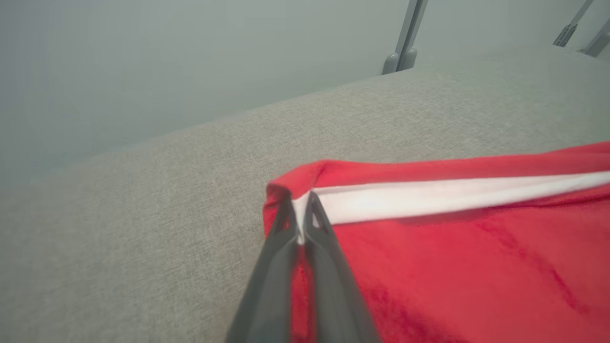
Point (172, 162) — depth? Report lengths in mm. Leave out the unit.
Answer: 162
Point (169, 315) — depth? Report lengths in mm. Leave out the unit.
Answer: 101
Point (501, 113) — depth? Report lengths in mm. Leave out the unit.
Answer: 207
